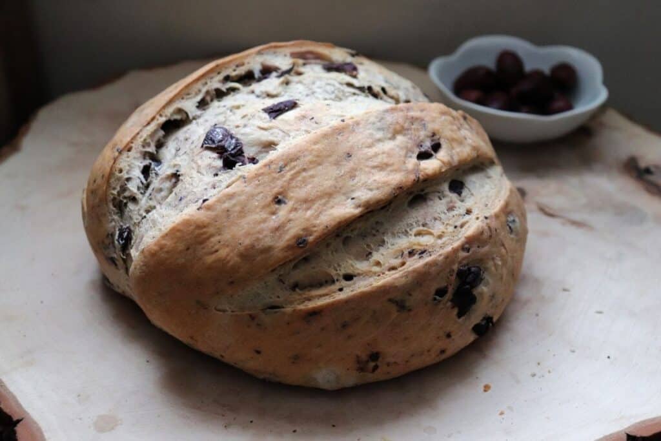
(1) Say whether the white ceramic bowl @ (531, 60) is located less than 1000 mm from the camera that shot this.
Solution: Yep
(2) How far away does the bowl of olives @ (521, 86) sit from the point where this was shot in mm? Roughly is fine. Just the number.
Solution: 593
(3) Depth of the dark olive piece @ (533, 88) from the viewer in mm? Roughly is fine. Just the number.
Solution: 591
